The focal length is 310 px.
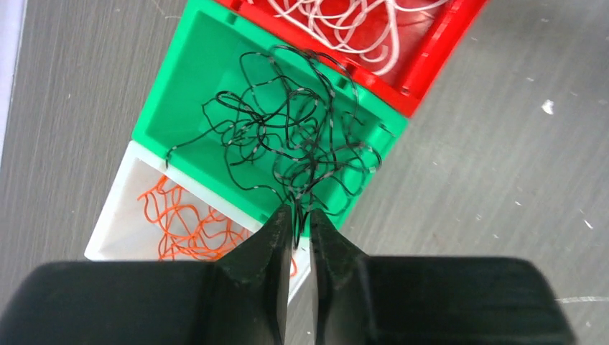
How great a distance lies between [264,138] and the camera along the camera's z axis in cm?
29.7

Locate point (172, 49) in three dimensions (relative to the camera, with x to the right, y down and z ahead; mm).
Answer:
(-96, -91, 224)

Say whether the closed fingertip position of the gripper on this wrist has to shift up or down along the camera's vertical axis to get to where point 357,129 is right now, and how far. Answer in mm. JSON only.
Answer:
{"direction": "up", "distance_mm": 56}

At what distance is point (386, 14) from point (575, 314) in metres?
0.31

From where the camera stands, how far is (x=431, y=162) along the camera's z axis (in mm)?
277

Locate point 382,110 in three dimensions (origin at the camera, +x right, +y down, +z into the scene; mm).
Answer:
(56, -46, 221)

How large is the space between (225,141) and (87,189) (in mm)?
187

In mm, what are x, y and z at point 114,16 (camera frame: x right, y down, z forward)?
(-193, -161, 313)

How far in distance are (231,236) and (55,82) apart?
10.30 inches

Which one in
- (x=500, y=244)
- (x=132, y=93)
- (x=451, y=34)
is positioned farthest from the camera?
(x=132, y=93)

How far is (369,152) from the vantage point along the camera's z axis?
0.24m

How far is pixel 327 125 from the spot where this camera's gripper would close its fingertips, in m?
0.14

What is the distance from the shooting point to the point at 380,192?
29.1cm

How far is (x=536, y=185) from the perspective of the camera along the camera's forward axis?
0.26 metres

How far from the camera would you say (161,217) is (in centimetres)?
28.7

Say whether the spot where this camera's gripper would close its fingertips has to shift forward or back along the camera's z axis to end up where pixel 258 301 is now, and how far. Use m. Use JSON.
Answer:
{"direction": "back", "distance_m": 0.099}

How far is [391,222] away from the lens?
294 millimetres

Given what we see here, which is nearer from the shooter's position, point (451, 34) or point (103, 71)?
point (451, 34)

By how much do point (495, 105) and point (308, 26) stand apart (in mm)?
171

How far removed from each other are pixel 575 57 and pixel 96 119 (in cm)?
45.4

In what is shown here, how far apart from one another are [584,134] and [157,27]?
0.40m

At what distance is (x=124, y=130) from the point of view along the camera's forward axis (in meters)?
0.33

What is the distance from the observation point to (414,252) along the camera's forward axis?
294 mm

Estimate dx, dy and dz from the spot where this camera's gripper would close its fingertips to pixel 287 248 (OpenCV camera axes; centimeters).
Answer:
(-0.4, 0.9, -3.7)

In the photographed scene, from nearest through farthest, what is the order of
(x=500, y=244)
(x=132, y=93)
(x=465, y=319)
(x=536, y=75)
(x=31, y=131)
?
(x=465, y=319) < (x=536, y=75) < (x=500, y=244) < (x=132, y=93) < (x=31, y=131)

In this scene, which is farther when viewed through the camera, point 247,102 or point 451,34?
point 247,102

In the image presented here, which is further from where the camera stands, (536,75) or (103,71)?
(103,71)
